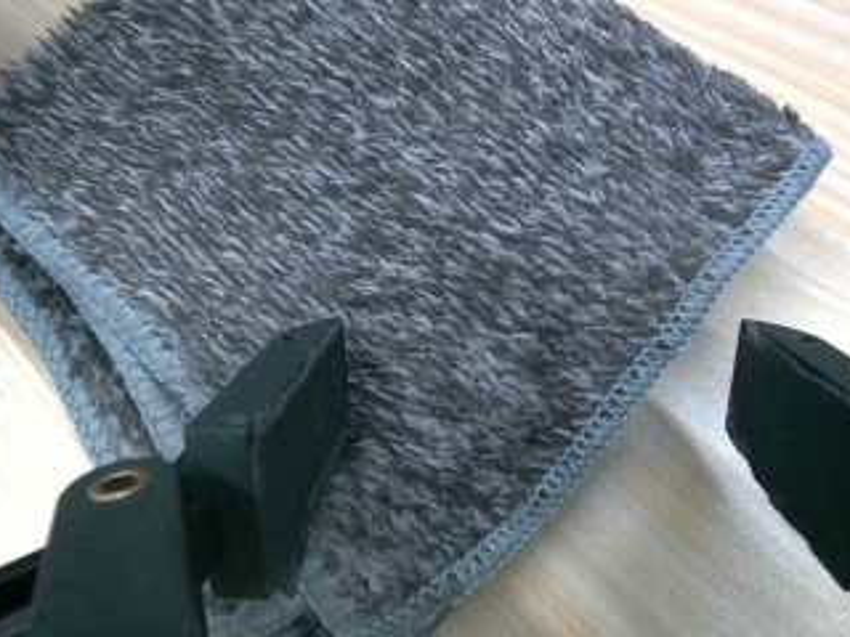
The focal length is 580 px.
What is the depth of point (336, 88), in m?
0.121
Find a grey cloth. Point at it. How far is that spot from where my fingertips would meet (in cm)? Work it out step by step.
Where the fingertips would meet: at (533, 351), depth ~ 11.2 cm
Grey cloth: at (479, 176), depth ~ 11.0 cm
Ahead = object depth - fingertip depth = 11.0 - 11.2 = -0.2 cm
Right of the fingertips ~ -1.0 cm
Down from the fingertips ~ -3.3 cm
Straight-line distance = sqrt(ahead**2 + right**2 + down**2) = sqrt((-0.2)**2 + (-1.0)**2 + (-3.3)**2) = 3.5 cm
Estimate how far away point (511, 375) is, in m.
0.097
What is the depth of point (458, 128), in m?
0.114
